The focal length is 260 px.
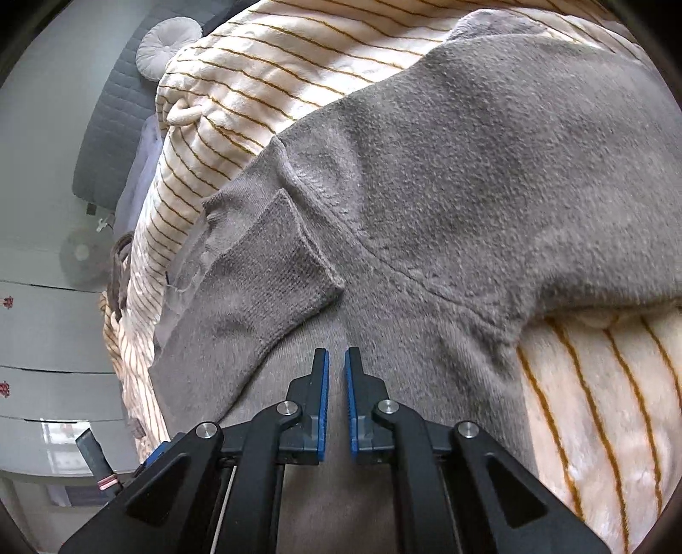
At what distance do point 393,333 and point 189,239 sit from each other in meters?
0.257

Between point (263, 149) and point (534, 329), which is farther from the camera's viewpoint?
point (263, 149)

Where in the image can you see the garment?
(489, 170)

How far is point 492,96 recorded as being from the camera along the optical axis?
75 millimetres

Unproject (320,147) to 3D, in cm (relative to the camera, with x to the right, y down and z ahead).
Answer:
(-0.9, -9.2, 15.0)

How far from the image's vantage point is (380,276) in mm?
118

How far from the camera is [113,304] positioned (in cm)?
48.7

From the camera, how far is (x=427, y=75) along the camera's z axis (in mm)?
96

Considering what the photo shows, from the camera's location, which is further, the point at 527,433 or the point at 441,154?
the point at 441,154

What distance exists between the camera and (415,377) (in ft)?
0.326

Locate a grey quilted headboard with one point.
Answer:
(111, 127)

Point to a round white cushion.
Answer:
(164,41)

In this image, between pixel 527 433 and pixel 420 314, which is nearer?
pixel 527 433

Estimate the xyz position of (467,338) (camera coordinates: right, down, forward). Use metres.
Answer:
(0.049, 0.018, 0.087)

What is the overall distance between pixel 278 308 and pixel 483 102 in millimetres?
158

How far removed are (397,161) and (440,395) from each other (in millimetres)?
106

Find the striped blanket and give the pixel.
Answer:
(597, 404)

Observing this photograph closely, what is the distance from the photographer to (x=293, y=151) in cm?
16.3

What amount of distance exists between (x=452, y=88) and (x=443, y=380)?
0.131m

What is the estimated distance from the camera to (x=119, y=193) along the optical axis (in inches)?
47.85

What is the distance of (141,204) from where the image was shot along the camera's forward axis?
518mm
